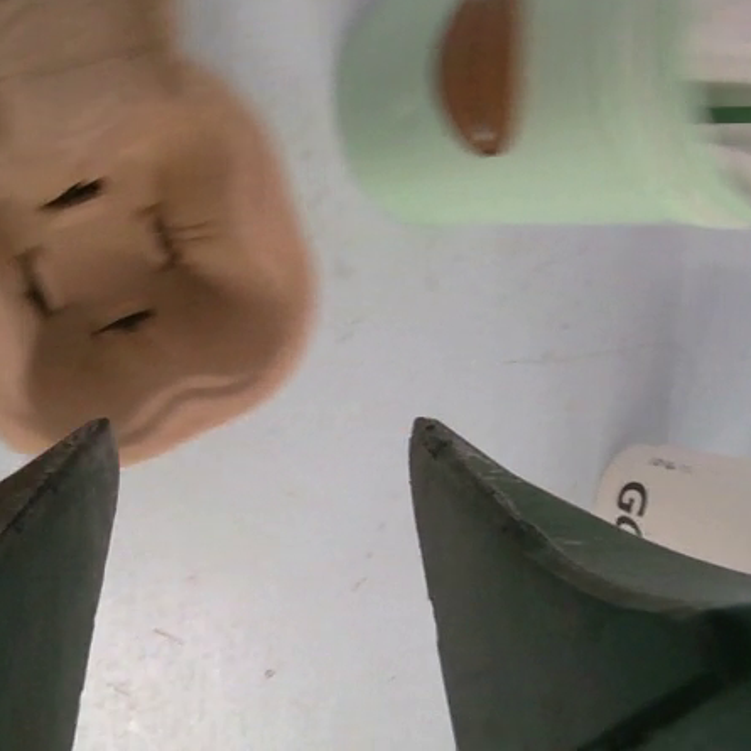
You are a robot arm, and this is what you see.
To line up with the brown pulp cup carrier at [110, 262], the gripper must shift left.
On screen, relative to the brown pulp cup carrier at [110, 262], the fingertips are lower.
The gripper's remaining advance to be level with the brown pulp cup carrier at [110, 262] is 9cm.
